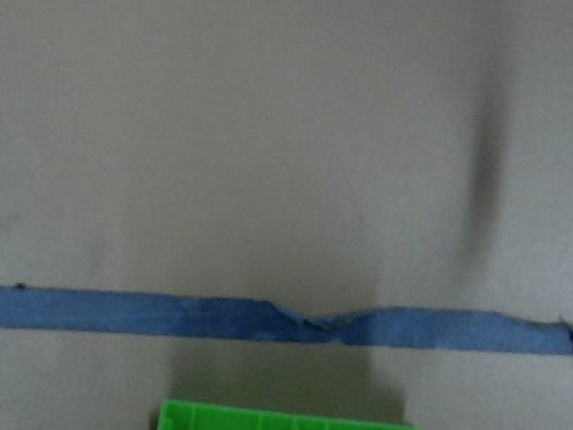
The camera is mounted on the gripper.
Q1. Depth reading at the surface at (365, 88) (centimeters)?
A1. 14.1cm

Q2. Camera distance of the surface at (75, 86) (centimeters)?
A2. 13.5cm

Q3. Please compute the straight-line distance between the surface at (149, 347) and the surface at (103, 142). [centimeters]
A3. 4.9cm

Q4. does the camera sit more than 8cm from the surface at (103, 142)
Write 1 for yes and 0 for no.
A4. 1

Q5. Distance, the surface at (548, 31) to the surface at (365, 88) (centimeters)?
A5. 4.1cm

